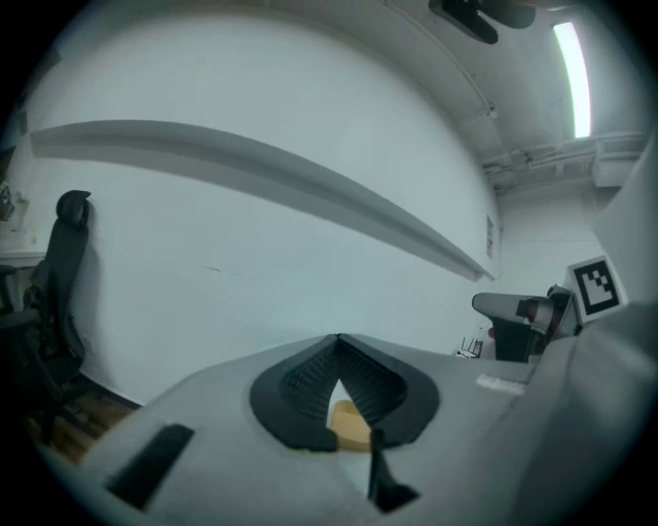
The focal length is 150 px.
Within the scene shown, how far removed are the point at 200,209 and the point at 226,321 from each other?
0.486 metres

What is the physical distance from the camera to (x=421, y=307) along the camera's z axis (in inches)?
43.55

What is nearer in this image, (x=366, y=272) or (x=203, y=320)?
(x=203, y=320)

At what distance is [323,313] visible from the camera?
0.756 metres

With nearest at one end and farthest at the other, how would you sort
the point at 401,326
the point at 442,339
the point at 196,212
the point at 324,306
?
the point at 196,212
the point at 324,306
the point at 401,326
the point at 442,339

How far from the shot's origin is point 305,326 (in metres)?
0.719

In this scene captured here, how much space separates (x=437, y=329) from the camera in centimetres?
125.5

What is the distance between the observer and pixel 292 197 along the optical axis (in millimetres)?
679

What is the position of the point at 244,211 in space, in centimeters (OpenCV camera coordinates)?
(-36.8, -22.0, 59.4)

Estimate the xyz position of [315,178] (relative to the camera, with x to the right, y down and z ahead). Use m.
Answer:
(-0.072, -0.391, 0.664)

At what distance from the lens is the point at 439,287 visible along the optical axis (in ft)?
4.002

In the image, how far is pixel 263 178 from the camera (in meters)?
0.619

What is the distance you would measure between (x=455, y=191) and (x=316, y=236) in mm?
1251

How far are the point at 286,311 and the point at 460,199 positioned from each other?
1581 millimetres

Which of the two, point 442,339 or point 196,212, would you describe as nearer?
point 196,212

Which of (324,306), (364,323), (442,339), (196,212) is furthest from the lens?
(442,339)

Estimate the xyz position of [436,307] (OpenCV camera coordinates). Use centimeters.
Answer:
(95.4, 40.9, 121.4)

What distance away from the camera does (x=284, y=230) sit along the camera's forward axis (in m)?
0.670

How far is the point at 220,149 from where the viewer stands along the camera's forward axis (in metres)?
0.506

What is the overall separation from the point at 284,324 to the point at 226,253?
403mm

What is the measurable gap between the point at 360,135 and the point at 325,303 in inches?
33.71

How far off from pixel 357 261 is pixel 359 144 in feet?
1.947

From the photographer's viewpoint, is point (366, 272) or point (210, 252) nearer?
point (210, 252)
